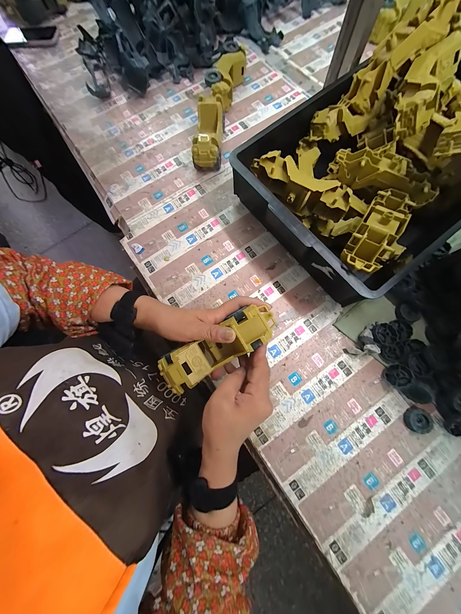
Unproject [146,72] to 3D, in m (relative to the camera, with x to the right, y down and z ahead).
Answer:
(-0.221, -0.617, 0.528)

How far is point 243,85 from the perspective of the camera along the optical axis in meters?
0.541

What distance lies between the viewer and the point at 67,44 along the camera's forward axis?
65.5cm

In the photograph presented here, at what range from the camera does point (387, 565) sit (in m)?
0.292

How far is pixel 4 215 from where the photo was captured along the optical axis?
136.7 centimetres

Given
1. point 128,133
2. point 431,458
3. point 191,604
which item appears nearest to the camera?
point 191,604

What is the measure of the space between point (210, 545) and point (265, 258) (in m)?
0.416

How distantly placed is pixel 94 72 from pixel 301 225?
789 millimetres

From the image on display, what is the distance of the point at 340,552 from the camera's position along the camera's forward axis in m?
0.298

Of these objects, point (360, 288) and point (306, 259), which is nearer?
point (360, 288)

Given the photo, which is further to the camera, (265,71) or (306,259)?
(265,71)

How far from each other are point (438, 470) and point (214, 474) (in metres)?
0.370

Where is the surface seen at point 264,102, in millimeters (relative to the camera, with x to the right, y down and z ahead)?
(87, -529, 520)

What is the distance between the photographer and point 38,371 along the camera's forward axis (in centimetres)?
20.2

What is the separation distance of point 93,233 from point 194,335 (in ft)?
4.877

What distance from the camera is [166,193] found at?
0.463 meters

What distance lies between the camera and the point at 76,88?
583 millimetres

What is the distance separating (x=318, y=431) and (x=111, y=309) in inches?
15.37

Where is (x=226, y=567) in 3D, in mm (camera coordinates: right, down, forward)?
(-4, 277, 213)

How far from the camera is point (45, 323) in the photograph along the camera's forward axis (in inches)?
13.01

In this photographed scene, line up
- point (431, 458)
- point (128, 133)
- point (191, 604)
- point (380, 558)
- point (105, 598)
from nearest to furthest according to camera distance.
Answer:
point (105, 598)
point (191, 604)
point (380, 558)
point (431, 458)
point (128, 133)

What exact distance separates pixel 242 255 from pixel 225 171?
0.711 ft

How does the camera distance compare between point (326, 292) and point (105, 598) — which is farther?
point (326, 292)
